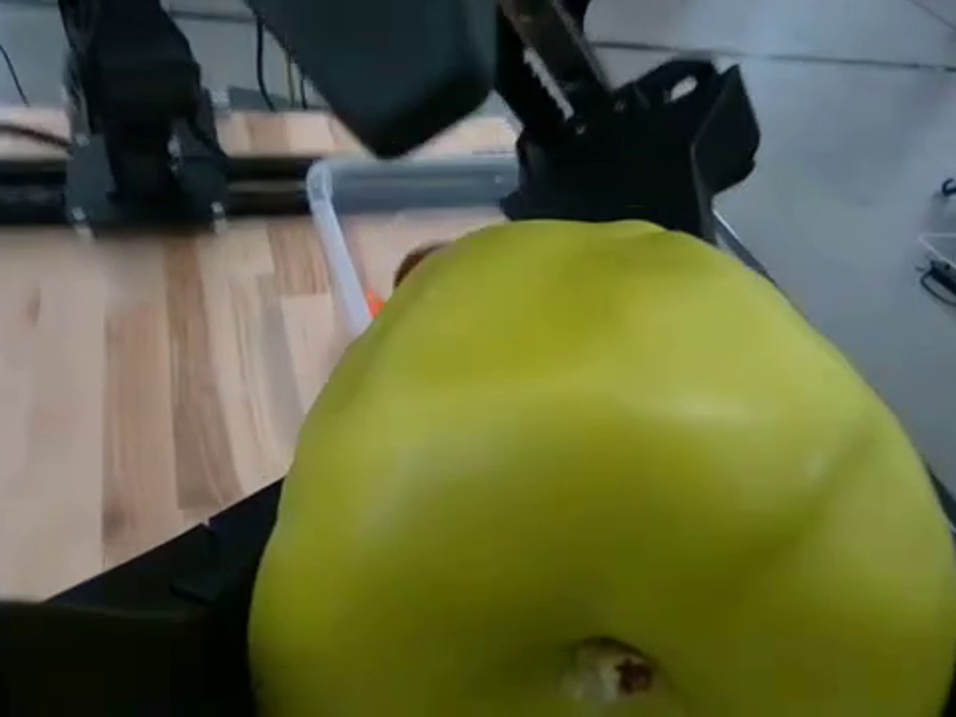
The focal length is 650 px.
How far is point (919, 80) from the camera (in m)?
3.822
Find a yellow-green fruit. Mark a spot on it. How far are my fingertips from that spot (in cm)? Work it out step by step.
Where the fingertips would meet: pixel (550, 469), depth ≈ 10.9 cm
Yellow-green fruit: pixel (608, 477), depth ≈ 5.6 cm
Forward = object depth − fingertip depth = 5.6 − 10.9 = -5.3 cm
Right of the fingertips ≈ 0.0 cm
Down from the fingertips ≈ -0.8 cm
Total distance = √(forward² + right² + down²) = √((-5.3)² + 0.0² + (-0.8)²) = 5.4 cm
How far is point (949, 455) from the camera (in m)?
1.884
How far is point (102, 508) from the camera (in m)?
0.402
